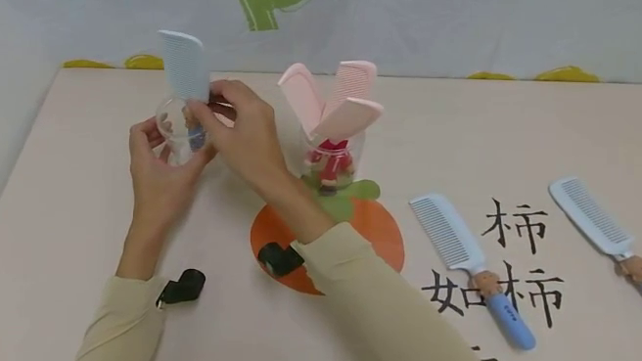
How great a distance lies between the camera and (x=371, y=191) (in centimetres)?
59.2

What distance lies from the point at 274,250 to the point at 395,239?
0.168 metres

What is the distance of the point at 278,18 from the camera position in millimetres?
574

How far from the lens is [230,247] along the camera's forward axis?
57.8 cm

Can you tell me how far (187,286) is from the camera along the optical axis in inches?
19.68

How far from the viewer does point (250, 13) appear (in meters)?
0.566

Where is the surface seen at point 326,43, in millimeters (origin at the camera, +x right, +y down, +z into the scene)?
(8, -205, 608)

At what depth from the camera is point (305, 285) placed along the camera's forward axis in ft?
1.526

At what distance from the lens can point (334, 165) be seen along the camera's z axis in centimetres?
57.1

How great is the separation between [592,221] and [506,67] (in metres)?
0.249

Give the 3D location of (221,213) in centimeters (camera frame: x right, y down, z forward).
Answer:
(-12.9, 4.6, 59.4)

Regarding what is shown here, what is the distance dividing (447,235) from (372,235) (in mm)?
88

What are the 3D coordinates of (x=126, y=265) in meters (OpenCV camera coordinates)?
(-0.198, 0.094, 0.468)

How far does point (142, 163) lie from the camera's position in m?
0.508

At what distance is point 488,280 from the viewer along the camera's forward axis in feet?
1.738

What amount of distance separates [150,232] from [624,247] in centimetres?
53.3
